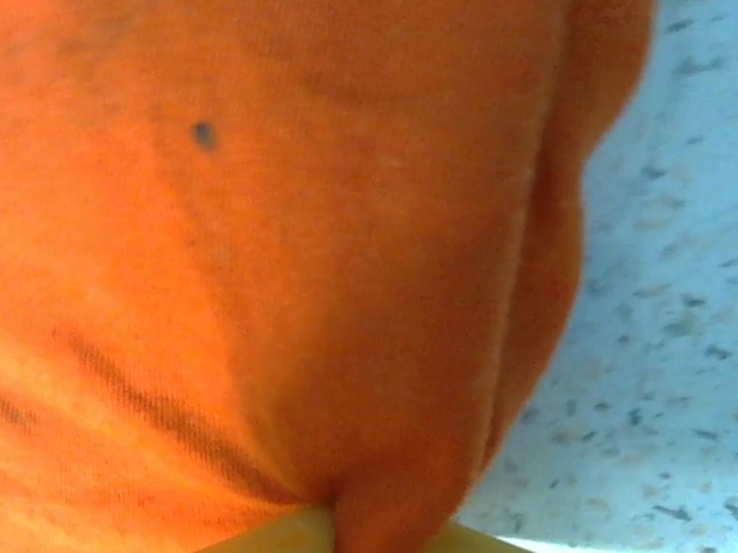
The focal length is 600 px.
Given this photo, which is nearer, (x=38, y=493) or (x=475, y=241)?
(x=475, y=241)

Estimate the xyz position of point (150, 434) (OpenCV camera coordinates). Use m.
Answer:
(-0.033, 0.024, 0.087)

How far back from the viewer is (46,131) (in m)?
0.081

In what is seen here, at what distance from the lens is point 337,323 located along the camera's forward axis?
0.078 m

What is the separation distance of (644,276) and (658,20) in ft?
0.100

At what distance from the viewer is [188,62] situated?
75 millimetres

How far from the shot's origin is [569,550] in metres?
0.093

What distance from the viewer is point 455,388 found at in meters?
0.076

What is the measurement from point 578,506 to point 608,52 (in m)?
0.065

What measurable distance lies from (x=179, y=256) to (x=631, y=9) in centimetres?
6.3

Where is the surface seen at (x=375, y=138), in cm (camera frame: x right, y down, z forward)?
(0.1, -1.7, 7.3)

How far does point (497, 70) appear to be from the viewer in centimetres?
7.0

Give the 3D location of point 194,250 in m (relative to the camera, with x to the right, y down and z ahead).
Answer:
(-0.024, -0.003, 0.081)

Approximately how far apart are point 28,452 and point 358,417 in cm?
5.7

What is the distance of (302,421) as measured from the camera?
82 millimetres

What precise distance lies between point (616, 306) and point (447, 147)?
32 millimetres

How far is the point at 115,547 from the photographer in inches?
3.75

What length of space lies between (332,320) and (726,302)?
51mm

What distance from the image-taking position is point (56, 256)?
0.084 metres

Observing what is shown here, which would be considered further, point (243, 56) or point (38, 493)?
point (38, 493)
